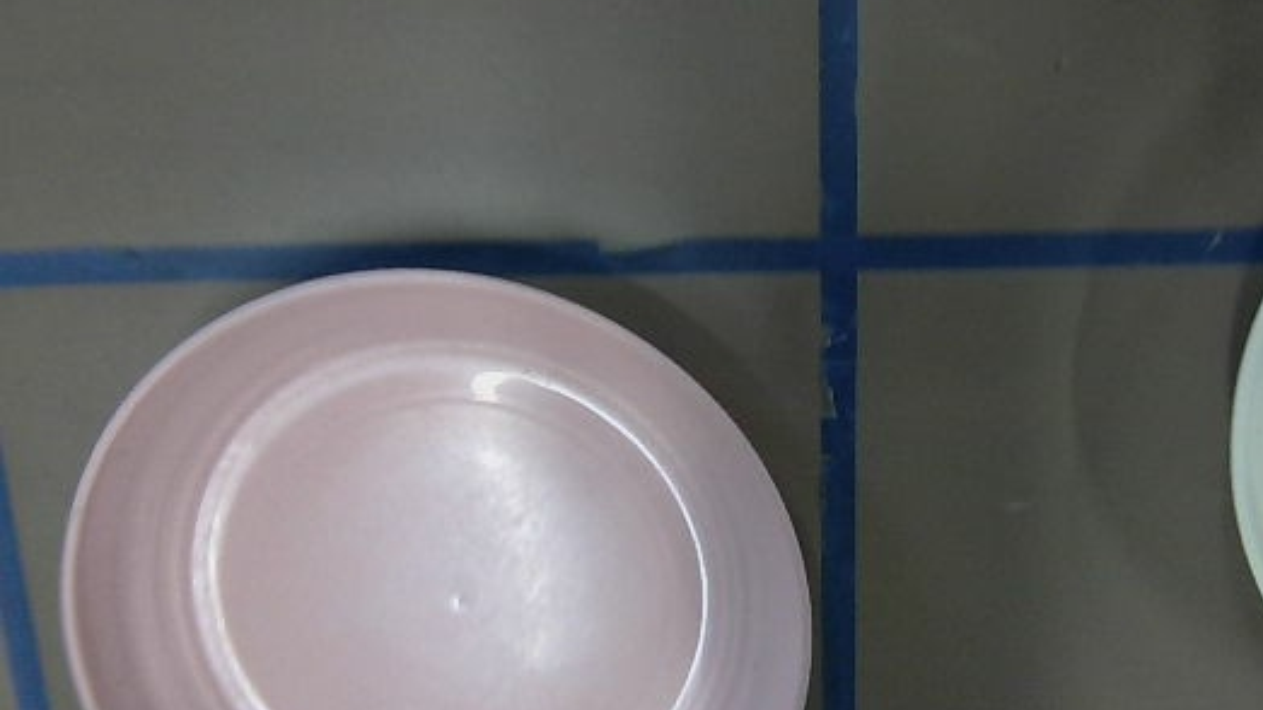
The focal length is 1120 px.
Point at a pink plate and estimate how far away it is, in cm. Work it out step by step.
Position in the image: (438, 607)
Edge pixels: (61, 562), (810, 648)
Apparent size = √((810 - 61)² + (648 - 562)²) = 754 px
Actual size ≈ 20.4 cm
Distance from the camera = focal length · actual size / apparent size = 1120 · 20.4 / 754 = 30.3 cm
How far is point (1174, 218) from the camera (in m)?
0.285
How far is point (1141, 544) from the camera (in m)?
0.307
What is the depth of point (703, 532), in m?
0.302
